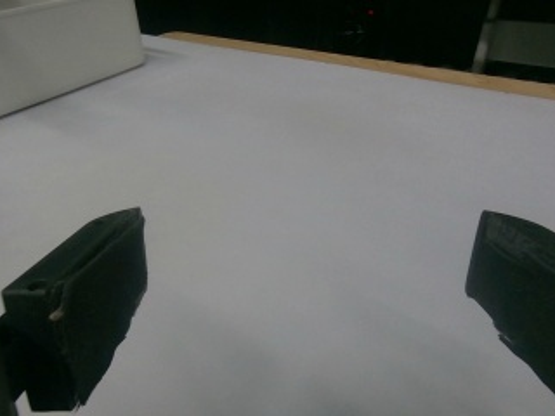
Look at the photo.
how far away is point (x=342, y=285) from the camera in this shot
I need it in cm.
~19.6 cm.

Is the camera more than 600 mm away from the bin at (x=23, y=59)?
Nope.

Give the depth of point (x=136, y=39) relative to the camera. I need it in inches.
~18.6 in.

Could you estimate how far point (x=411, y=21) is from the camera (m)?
~1.618 m.

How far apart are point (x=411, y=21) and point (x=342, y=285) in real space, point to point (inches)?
~68.4 in.

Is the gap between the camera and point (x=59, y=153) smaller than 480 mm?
Yep.

